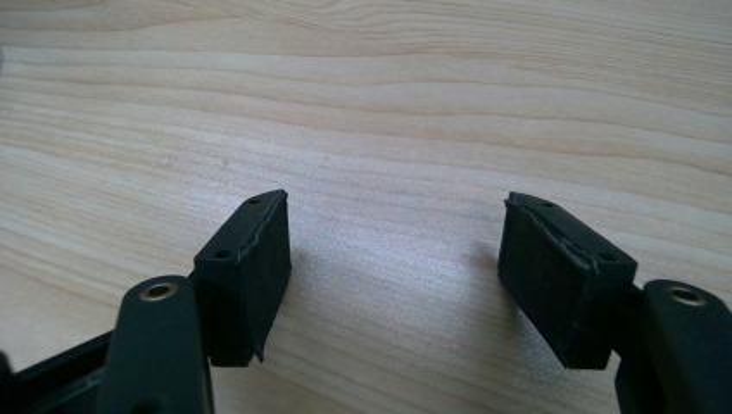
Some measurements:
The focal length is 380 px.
please estimate depth for the spot at (199, 131)
In cm, please. -> 13.0 centimeters
How far back from the lens is the spot at (66, 76), in cm? -> 14.3 centimeters
does the spot at (346, 301) sit closer to the lens than the spot at (142, 61) does -> Yes
What is the distance between the camera and the spot at (90, 285), in cm? -> 10.4 centimeters
How far into the scene is the spot at (473, 194), counting from the camera, in cm? -> 11.8 centimeters
Where along the depth axis is the spot at (378, 301), counting from the camera, in cm? -> 10.2 centimeters
Roughly how far is the spot at (66, 76) from the spot at (199, 131) in the actual scene, in cm? -> 6.3 centimeters
